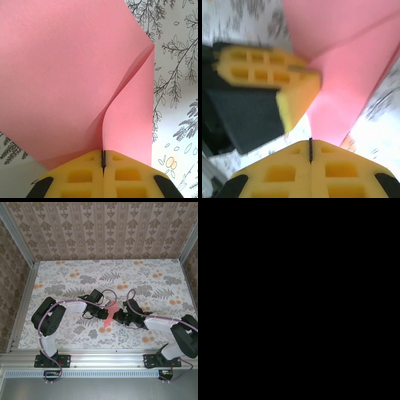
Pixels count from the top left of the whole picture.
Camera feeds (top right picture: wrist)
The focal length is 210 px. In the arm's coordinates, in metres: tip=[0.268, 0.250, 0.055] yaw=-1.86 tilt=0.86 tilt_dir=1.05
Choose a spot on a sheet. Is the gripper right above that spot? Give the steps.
Sheet: pixel (348, 14)
Where the gripper would land: (366, 117)
Offset right in the image ≈ -0.015 m
Offset up in the image ≈ 0.059 m
Image right, in the arm's axes = (cos(yaw), sin(yaw)) = (cos(-1.86), sin(-1.86)) = (-0.285, -0.958)
Image up, in the arm's axes = (-sin(yaw), cos(yaw)) = (0.958, -0.285)
Move = offset right × image right + offset up × image up = -0.015 × (-0.285, -0.958) + 0.059 × (0.958, -0.285) = (0.061, -0.002) m
Target = tip + move = (0.268, 0.250) + (0.061, -0.002) = (0.329, 0.248) m
Length of the move = √(0.061² + (-0.002)²) = 0.061 m
Lined up (within 0.02 m)? 0.061 ≥ 0.02, so no
